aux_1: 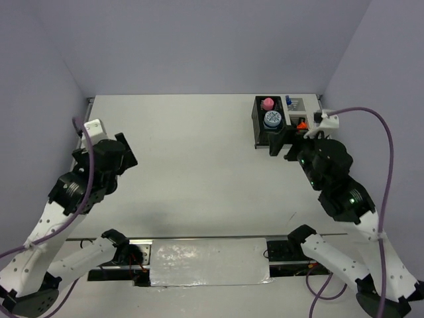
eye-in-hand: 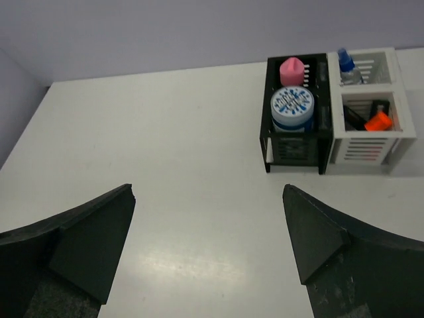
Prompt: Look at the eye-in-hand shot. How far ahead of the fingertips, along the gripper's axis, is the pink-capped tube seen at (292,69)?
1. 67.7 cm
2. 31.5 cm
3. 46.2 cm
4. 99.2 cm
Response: 2

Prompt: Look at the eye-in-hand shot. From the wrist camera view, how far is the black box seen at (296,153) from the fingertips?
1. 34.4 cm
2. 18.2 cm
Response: 1

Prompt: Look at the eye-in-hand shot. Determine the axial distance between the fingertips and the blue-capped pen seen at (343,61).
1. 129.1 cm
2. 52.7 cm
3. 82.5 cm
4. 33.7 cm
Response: 4

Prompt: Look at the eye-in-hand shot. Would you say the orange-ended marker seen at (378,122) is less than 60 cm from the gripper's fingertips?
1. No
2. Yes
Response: 2

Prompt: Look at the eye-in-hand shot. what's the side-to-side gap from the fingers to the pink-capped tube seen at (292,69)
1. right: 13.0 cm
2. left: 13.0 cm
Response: 1

